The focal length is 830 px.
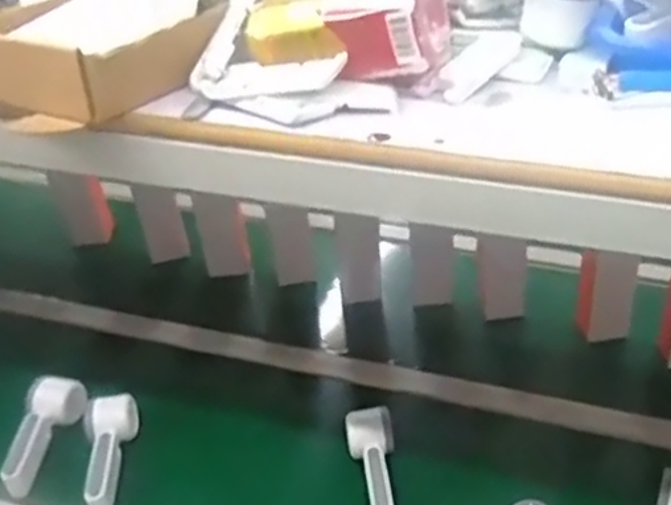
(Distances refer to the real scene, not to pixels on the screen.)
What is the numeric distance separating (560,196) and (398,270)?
75.0 centimetres

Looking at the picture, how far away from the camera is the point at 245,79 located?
2.034 feet

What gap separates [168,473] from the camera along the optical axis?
42.14 inches

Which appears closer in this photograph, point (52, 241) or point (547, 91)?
point (547, 91)

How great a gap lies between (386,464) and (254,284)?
46.2 centimetres

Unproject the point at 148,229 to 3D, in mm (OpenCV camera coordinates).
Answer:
(-295, -37, 1374)

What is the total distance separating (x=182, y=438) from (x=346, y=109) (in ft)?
2.255

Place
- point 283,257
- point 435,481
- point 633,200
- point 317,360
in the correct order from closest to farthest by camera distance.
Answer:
point 633,200 → point 435,481 → point 317,360 → point 283,257

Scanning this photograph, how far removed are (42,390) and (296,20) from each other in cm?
70.0

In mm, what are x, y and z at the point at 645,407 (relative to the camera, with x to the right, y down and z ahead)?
(444, 223, 1149)

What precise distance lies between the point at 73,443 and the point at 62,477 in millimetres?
42

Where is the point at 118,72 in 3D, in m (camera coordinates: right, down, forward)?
(-0.147, -0.123, 0.590)

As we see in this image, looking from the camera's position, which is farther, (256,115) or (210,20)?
(210,20)

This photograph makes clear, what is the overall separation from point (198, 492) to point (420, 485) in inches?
11.03

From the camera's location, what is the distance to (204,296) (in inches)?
55.19

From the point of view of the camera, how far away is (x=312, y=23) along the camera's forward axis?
0.593 meters

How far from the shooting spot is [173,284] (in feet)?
4.626

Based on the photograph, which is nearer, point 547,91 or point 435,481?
point 547,91

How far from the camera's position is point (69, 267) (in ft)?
4.706

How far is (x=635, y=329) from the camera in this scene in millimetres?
1127

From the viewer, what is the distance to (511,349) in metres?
1.190

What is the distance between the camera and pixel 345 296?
128.8 centimetres

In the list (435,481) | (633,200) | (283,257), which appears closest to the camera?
(633,200)
